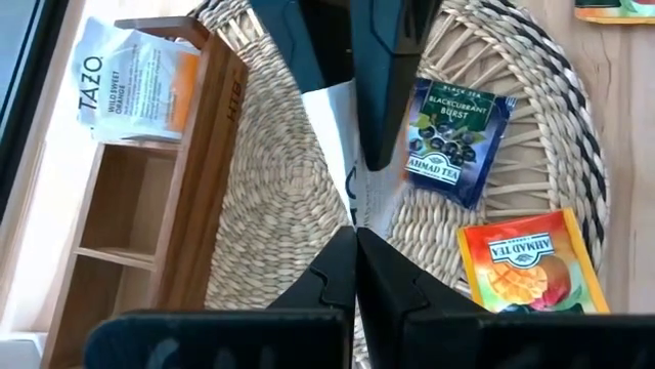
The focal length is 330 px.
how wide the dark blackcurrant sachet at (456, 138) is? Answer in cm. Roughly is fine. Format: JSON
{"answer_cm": 5}
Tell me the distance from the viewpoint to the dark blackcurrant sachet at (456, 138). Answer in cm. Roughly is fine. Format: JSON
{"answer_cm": 21}
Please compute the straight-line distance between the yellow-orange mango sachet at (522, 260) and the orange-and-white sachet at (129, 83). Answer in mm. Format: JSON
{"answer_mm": 259}
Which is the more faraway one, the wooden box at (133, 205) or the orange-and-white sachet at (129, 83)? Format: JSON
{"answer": "wooden box"}
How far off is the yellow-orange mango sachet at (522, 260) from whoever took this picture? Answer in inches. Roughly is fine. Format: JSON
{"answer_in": 7}
